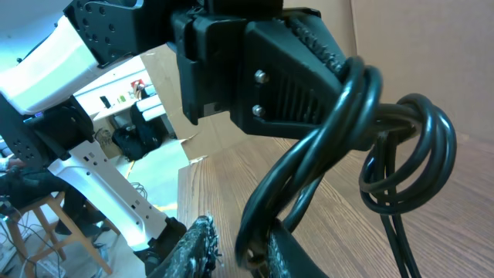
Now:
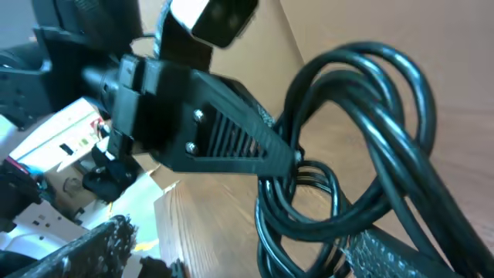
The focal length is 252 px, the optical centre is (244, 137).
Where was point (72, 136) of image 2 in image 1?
[113, 91]
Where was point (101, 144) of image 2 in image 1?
[141, 103]
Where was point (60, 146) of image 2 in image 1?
[100, 97]
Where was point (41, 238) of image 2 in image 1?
[87, 173]
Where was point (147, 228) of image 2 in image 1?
[161, 193]
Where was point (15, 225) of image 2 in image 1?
[69, 155]
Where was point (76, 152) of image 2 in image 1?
[113, 106]
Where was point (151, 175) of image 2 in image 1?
[182, 144]
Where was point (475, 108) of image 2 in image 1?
out of view
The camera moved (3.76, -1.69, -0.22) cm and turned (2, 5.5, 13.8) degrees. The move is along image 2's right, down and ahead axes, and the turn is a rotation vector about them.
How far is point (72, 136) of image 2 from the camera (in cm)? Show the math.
Same point in image 1: (113, 91)
Lens distortion: small
Without the rotation = (113, 91) rotated by (-2, -5.5, -13.8) degrees = (75, 135)
Parallax in x = 75 - 72 = 3 px, too small to triangulate
Depth ≈ 343.5 cm
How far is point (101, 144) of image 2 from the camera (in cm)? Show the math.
Same point in image 1: (141, 103)
Lens distortion: small
Without the rotation = (141, 103) rotated by (-2, -5.5, -13.8) degrees = (108, 140)
Parallax in x = 108 - 101 = 7 px, too small to triangulate
Depth ≈ 136.1 cm
